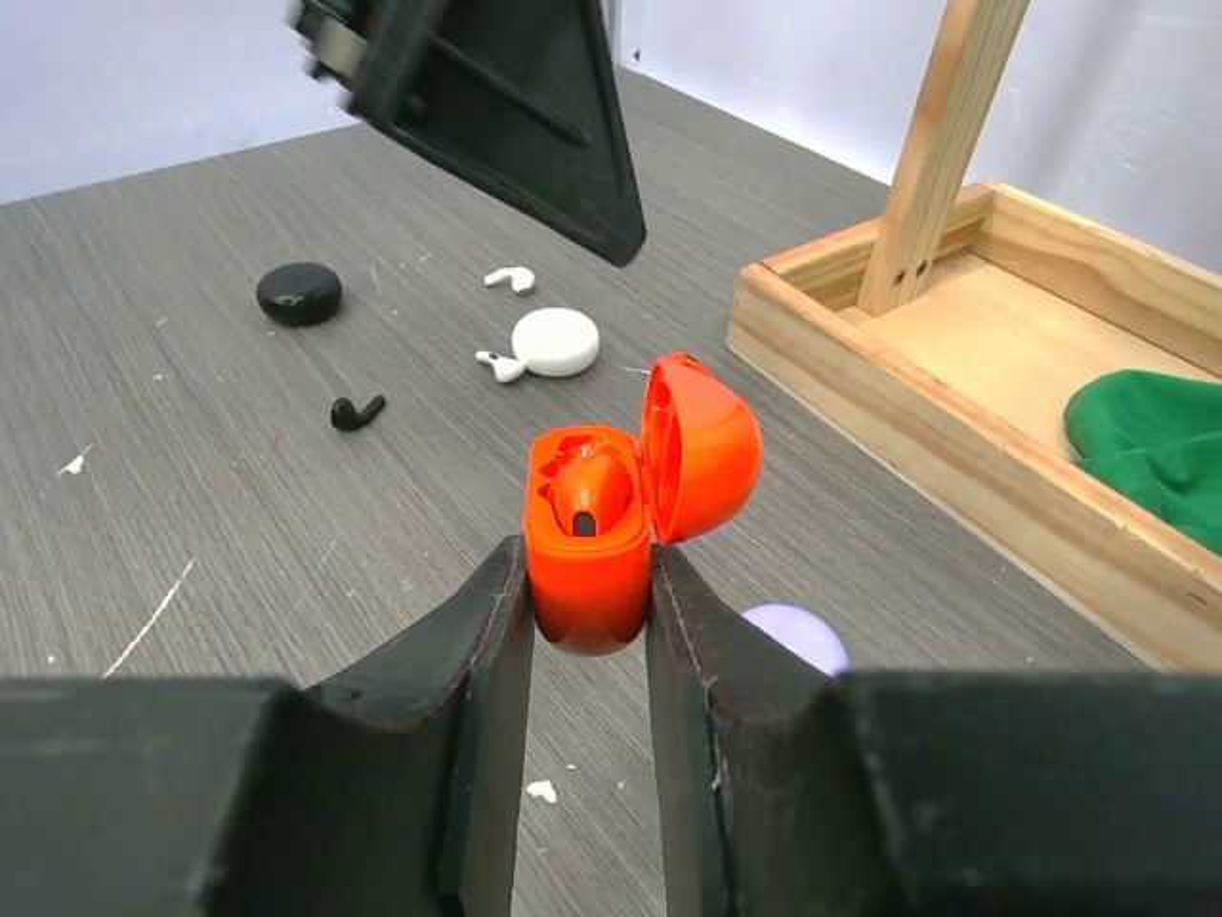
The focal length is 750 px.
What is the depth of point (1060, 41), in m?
0.507
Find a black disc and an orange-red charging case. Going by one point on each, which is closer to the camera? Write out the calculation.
Black disc: pixel (298, 295), depth ~ 43.6 cm
Orange-red charging case: pixel (604, 488), depth ~ 11.9 cm
Compare the depths: 11.9 < 43.6
Answer: orange-red charging case
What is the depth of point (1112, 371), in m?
0.433
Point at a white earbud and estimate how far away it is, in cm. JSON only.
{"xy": [506, 367], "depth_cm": 40.9}
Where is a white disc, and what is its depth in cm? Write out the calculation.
Pixel: (554, 342)
Edge pixels: (512, 341), (598, 341)
Apparent size = 598 - 512 = 86 px
Physical size ~ 4.8 cm
Depth = focal length * physical size / apparent size = 750 * 4.8 / 86 = 41.9 cm
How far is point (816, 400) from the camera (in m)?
0.399
